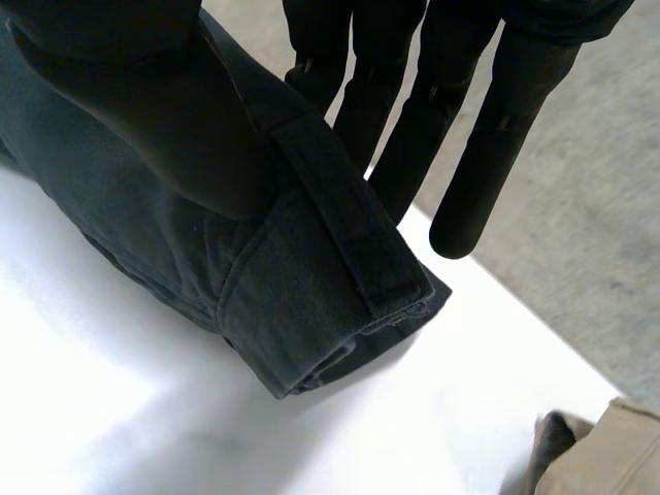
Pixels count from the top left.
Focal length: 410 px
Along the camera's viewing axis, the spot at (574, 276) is 0.570m out.
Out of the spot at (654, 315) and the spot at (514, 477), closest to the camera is the spot at (514, 477).
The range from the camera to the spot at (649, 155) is 0.494m.
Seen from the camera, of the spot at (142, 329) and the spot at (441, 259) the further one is the spot at (441, 259).
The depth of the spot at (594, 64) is 0.504m.
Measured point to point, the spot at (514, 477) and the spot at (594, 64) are 0.487m apart.
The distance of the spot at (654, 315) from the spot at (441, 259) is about 0.279m.
